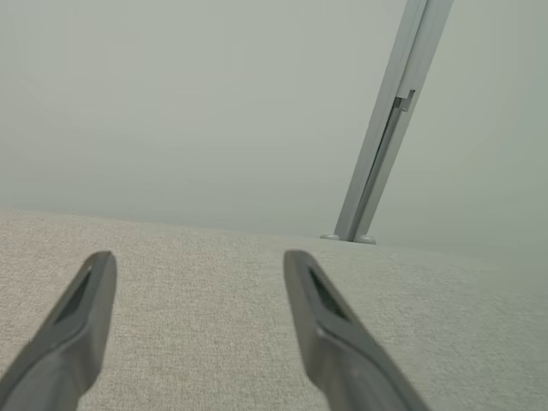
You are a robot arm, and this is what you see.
How far does the camera sit from point (x=492, y=96)? (in inches) The camera sees point (x=492, y=96) at a depth of 29.8 inches.
In terms of distance from the camera, does point (x=221, y=267) exceed point (x=503, y=71)? Answer yes or no. no
Kindly provide the distance between point (x=492, y=96) and point (x=342, y=264). (in inches) Straight-line distance, point (x=492, y=96) to point (x=342, y=264): 19.9 inches.
Which has more distance from the camera: point (x=342, y=264) or point (x=165, y=114)? Between point (x=165, y=114) and point (x=342, y=264), the greater distance from the camera belongs to point (x=165, y=114).
